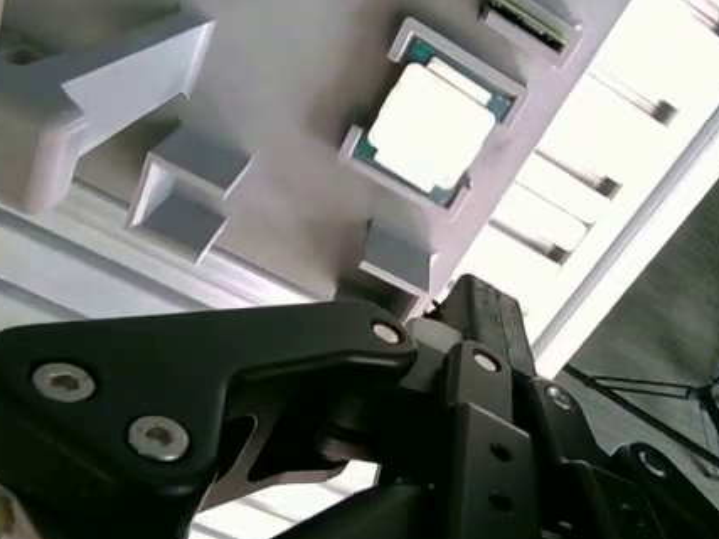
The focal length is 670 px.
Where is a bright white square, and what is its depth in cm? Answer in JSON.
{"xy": [428, 133], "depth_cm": 27.7}
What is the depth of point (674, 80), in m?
0.285
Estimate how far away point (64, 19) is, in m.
0.270
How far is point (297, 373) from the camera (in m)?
0.096
